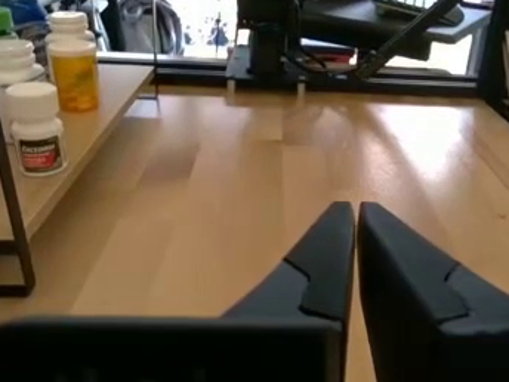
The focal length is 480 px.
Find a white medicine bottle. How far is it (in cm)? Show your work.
Pixel: (36, 123)
Edges: (29, 83), (45, 175)
Apparent span = sqrt((45 - 29)^2 + (175 - 83)^2) = 93 px
Actual span: about 7.1 cm
Distance from the camera = focal length * actual span / apparent span = 480 * 7.1 / 93 = 36.6 cm
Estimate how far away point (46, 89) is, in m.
0.37
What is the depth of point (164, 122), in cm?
56.1
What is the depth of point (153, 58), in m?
0.74
